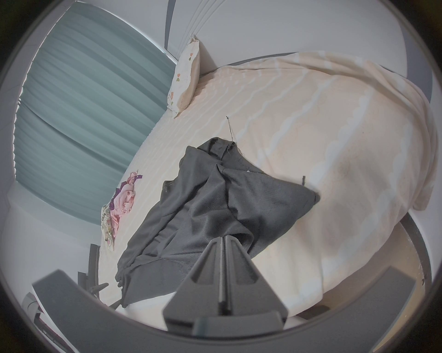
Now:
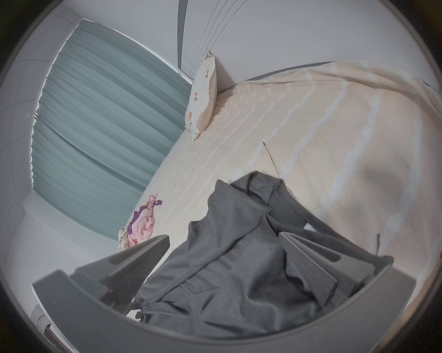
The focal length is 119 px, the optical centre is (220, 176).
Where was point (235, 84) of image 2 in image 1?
[217, 68]
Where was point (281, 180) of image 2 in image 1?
[233, 142]
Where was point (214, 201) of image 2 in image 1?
[183, 161]
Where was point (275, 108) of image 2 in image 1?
[243, 90]
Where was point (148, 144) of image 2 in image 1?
[129, 124]
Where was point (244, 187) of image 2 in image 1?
[206, 149]
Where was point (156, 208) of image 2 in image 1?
[137, 182]
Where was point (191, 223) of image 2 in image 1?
[165, 182]
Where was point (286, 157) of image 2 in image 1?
[240, 127]
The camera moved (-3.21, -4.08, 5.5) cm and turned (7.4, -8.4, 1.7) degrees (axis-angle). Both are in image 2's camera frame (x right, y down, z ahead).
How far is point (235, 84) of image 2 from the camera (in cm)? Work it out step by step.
Match in image 1: (217, 68)
Lens distortion: too large to triangulate
Depth ≈ 56.4 cm
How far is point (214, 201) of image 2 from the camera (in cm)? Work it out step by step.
Match in image 1: (183, 161)
Lens distortion: small
Without the rotation = (183, 161) rotated by (-7.4, 8.4, -1.7) degrees = (201, 178)
Parallax in y = 178 - 201 = -23 px
Pixels from centre = 178 - 176 = 2 px
Depth = (focal length · move down - pixels from centre · move ahead) / parallax = (119 · (-4.08) - 2 · 5.5) / (-23) = (-485.52 - 11) / (-23) = -496.52 / (-23) = 21.6 cm
